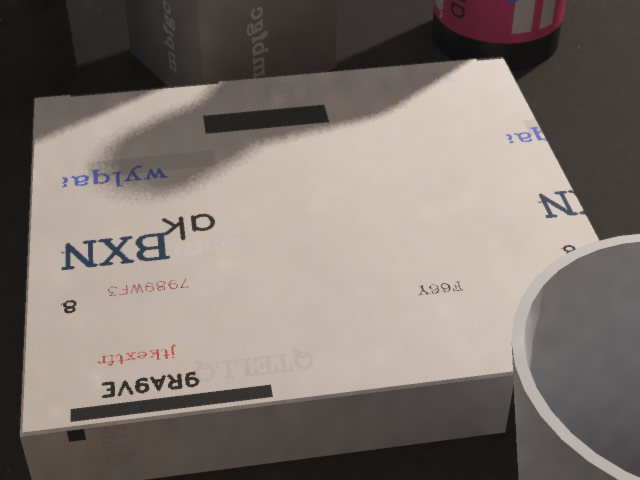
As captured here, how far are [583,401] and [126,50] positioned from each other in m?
0.299

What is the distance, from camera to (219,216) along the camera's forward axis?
0.396 meters

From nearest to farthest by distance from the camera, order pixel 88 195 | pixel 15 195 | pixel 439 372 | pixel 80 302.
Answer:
1. pixel 439 372
2. pixel 80 302
3. pixel 88 195
4. pixel 15 195

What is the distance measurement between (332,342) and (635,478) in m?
0.128

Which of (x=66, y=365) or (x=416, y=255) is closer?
(x=66, y=365)

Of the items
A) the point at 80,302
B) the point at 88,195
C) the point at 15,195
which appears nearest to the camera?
the point at 80,302

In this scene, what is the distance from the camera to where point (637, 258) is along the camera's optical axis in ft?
0.988

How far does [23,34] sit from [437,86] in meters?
0.176

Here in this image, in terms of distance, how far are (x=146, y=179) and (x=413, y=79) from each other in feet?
0.399

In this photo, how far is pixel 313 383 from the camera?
0.338 m

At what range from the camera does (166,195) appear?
1.327 ft

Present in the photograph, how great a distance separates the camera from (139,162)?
0.419 m

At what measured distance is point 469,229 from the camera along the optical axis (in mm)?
391

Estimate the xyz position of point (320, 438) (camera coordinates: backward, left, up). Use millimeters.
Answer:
(-347, 0, -61)

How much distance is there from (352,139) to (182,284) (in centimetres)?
9.9

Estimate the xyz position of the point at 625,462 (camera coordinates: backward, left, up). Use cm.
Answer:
(-34.2, -9.3, -6.8)

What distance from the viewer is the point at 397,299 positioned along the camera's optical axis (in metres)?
0.365

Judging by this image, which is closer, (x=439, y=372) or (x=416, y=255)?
(x=439, y=372)

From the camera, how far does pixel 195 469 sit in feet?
1.139

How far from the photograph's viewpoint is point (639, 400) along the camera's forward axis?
1.077 ft

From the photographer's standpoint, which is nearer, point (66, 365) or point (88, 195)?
point (66, 365)

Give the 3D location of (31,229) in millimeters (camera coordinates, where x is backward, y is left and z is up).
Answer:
(-390, 100, 4)
